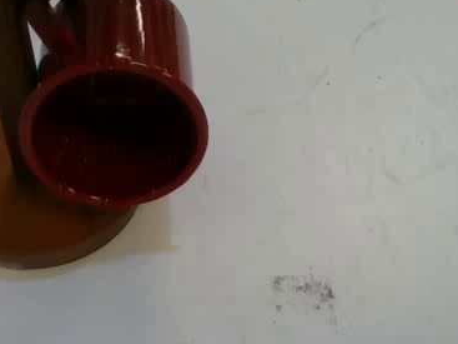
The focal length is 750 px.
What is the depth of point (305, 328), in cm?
42.3
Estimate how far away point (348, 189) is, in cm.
48.0
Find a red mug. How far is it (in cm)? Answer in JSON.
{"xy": [112, 123], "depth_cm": 47.0}
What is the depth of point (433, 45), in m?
0.55
